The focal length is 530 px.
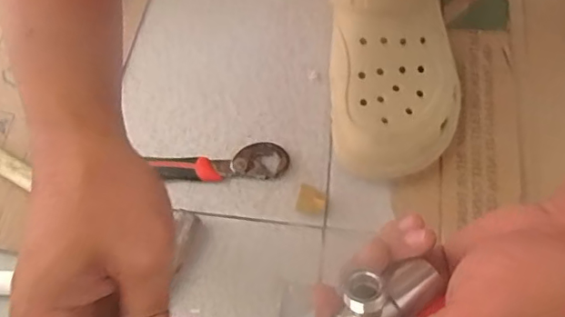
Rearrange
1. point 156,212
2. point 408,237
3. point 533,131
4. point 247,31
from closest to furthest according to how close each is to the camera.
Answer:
point 156,212 < point 408,237 < point 533,131 < point 247,31

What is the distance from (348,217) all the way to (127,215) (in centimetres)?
28.9

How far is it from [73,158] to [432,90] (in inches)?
13.37

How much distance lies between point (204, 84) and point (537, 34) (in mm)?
339

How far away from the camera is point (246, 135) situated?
51.0cm

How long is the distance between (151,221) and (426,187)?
321 mm

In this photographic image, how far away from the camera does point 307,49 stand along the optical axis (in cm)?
54.2

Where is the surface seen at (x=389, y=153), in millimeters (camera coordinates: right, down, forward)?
(89, -4, 446)

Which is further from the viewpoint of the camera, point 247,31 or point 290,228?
point 247,31

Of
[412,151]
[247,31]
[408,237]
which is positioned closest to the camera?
[408,237]

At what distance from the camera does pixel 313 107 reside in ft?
1.71

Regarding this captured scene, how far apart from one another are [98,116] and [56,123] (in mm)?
19

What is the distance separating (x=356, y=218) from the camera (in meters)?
0.49

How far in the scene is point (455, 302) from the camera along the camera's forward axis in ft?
0.77

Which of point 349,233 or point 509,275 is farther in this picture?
point 349,233

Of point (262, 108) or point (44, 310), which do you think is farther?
point (262, 108)

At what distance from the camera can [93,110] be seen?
24.1cm

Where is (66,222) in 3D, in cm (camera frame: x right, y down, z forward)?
(-9.2, 2.7, 21.8)

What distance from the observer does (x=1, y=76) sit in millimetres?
518

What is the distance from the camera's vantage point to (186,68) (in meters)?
0.54

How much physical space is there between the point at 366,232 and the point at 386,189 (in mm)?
46

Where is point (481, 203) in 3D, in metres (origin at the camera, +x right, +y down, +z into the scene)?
(0.174, 0.040, 0.478)

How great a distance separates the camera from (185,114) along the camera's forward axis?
0.52 meters
